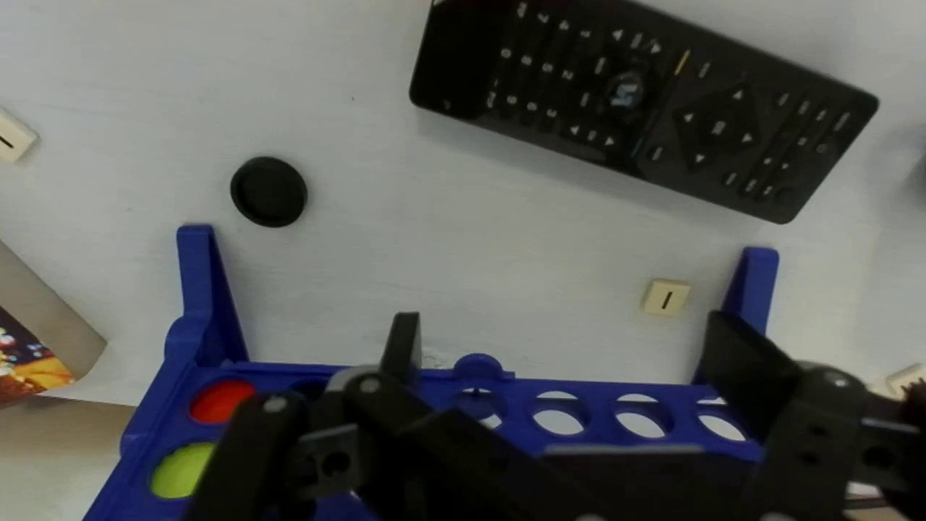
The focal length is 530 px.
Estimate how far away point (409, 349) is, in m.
0.13
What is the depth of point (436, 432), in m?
0.09
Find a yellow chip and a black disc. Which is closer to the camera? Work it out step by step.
Yellow chip: pixel (181, 469), depth ≈ 19.2 cm
Black disc: pixel (269, 192), depth ≈ 23.5 cm
Compare the depths: 19.2 < 23.5
Answer: yellow chip
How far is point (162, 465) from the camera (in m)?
0.19
